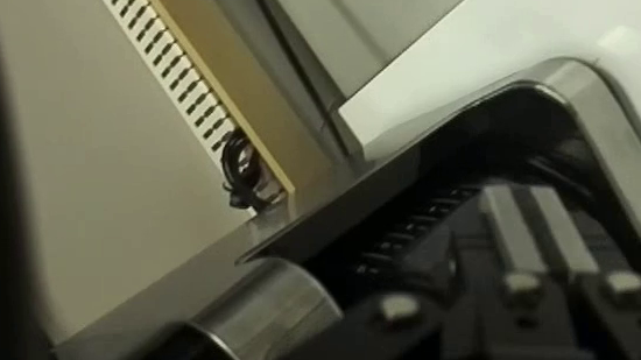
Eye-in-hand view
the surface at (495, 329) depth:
118 mm.
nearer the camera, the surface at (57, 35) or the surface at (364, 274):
The surface at (364, 274).
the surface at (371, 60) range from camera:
761 mm.
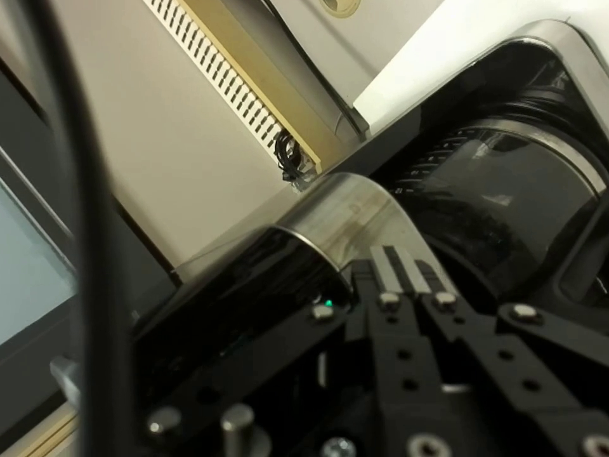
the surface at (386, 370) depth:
94 mm.
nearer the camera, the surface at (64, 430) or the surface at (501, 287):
The surface at (501, 287).
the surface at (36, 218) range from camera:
483 mm.
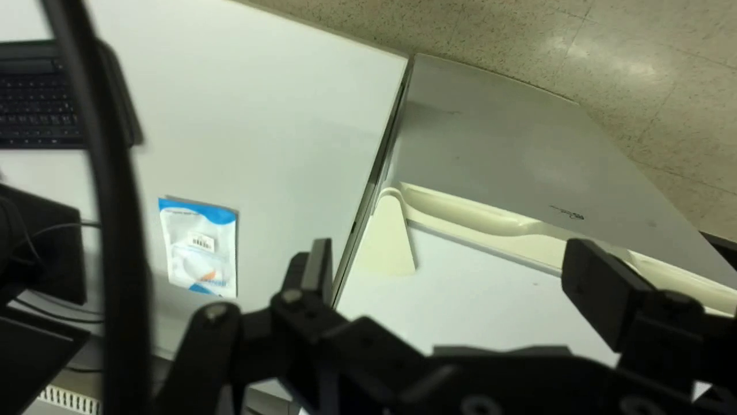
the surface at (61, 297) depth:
848 mm.
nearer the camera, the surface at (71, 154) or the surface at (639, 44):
The surface at (71, 154).
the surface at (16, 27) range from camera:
599 mm.
